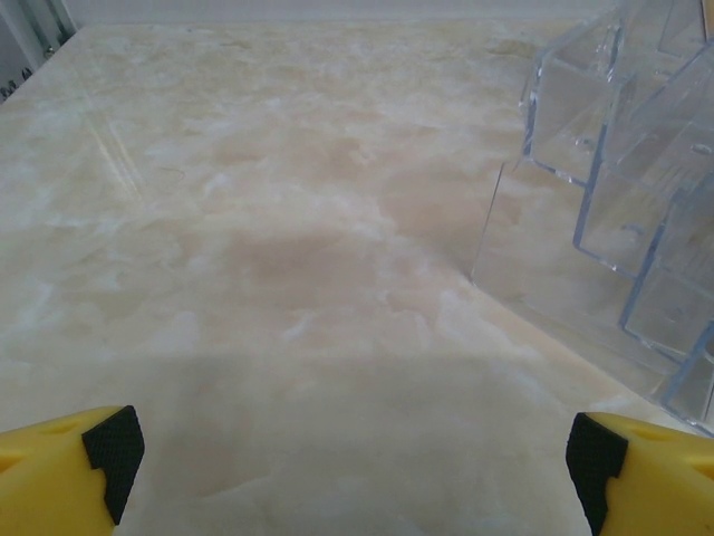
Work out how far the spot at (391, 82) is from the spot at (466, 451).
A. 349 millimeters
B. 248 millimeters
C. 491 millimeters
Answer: B
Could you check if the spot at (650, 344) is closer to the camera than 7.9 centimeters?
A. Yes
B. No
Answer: B
